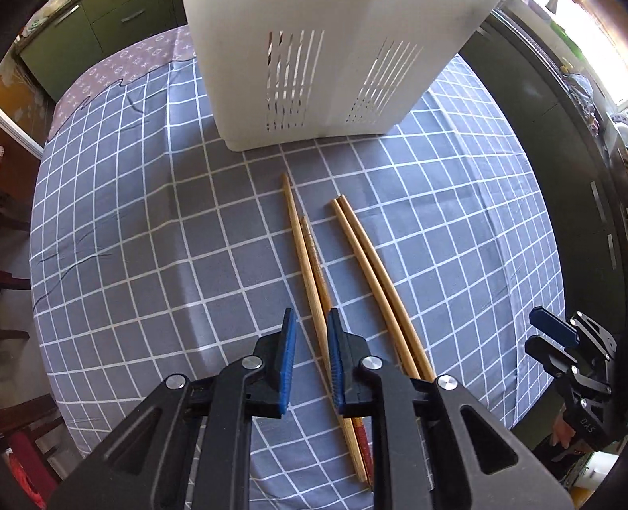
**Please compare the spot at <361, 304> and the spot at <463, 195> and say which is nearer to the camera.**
That would be the spot at <361, 304>.

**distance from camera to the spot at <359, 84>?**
Looks like 11 centimeters.

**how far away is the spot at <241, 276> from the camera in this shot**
Around 14 centimeters.

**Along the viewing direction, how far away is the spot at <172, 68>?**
16 centimeters.

